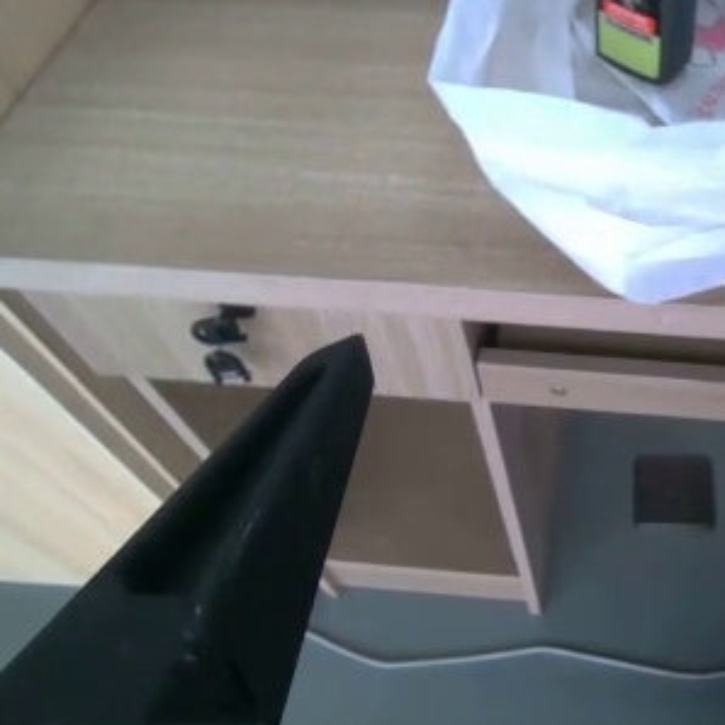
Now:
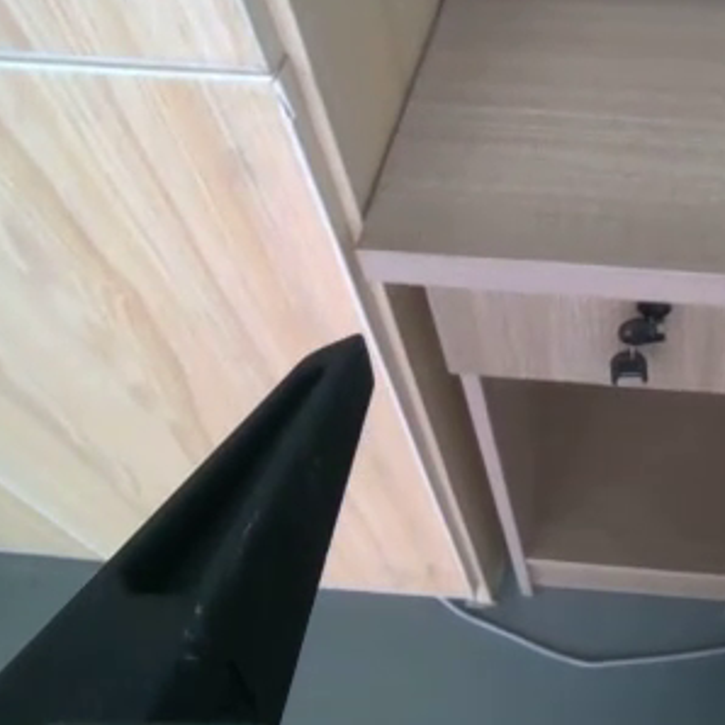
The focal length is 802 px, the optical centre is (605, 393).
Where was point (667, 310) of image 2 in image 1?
[251, 311]
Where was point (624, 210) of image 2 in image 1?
[185, 211]
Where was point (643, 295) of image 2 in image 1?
[204, 296]
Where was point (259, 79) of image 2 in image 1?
out of view
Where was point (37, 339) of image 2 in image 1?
out of view
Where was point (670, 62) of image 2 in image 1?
[294, 63]
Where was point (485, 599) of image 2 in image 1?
hidden
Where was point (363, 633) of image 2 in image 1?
hidden
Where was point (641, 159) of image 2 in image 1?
[223, 160]
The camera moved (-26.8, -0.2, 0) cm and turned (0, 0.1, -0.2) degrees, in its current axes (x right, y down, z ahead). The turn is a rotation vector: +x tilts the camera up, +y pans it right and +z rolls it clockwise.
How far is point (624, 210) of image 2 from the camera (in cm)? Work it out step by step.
Match in image 1: (185, 211)
Lens distortion: small
Without the rotation = (185, 211) rotated by (0, -0.1, 0.2) degrees = (184, 209)
Shift in x = 184 - 624 = -440 px
Pixels from centre = 184 - 605 = -421 px
Depth = (focal length * move right - pixels from centre * move ahead) / shift = (802 * (-26.8) - (-421) * 0) / (-440) = (-21493.6 - 0) / (-440) = -21493.6 / (-440) = 48.8 cm
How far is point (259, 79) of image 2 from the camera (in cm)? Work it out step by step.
Match in image 1: out of view, so can't triangulate
Depth by eye ~ 37.5 cm
